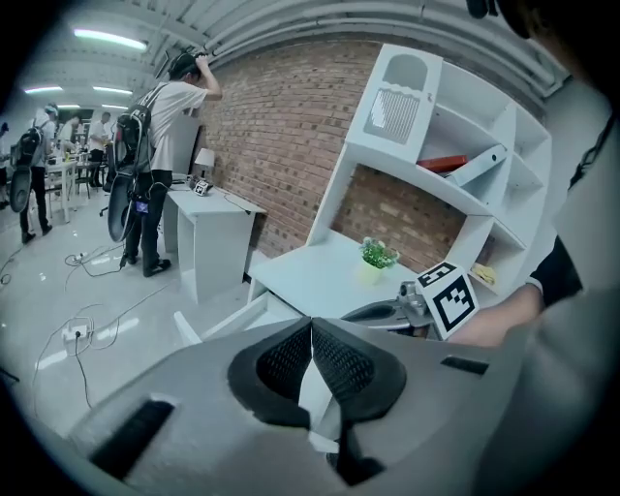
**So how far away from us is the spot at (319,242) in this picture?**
Around 84.3 cm

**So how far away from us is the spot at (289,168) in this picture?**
Around 101.5 cm

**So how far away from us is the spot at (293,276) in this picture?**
Around 46.1 cm

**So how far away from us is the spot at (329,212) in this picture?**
Around 78.2 cm

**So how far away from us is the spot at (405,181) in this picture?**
Around 71.7 cm

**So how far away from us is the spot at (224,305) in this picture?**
Around 104.7 cm

